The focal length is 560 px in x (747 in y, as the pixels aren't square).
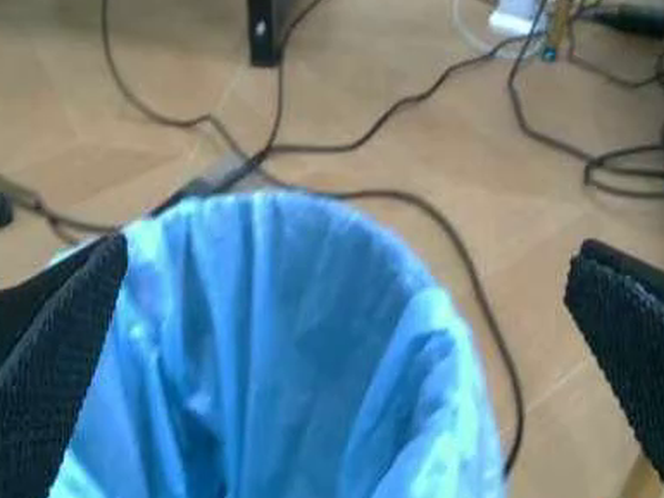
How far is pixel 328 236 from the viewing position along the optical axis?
0.366m

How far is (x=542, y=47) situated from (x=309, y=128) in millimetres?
495

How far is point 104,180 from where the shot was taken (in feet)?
2.734

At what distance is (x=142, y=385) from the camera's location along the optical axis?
0.357m

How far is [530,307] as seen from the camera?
2.182ft

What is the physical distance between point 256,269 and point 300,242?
34 mm

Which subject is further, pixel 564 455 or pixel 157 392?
pixel 564 455

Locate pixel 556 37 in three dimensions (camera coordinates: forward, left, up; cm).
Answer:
(105.3, -41.5, 29.5)

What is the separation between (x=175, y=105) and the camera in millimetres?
974

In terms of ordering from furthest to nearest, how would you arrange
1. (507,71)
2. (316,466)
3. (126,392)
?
(507,71)
(316,466)
(126,392)

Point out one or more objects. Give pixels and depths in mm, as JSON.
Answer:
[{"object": "trash bin", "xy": [273, 405], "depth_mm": 406}]

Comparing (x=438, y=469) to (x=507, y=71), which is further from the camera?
(x=507, y=71)

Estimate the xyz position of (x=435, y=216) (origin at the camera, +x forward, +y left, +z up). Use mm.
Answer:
(770, -141, 34)

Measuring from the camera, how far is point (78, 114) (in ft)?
3.154

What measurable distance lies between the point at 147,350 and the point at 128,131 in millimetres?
638

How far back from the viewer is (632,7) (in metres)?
1.161

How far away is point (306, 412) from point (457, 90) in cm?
70.6

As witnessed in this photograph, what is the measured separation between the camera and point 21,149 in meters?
0.893
